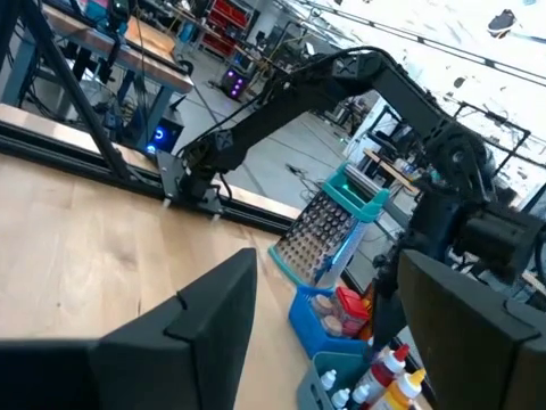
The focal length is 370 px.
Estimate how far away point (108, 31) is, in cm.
166.0
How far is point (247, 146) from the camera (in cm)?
67.7
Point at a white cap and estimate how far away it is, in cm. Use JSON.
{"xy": [328, 377], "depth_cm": 47.6}
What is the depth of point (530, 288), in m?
2.921
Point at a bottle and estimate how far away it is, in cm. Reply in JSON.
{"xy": [379, 376], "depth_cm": 49.6}
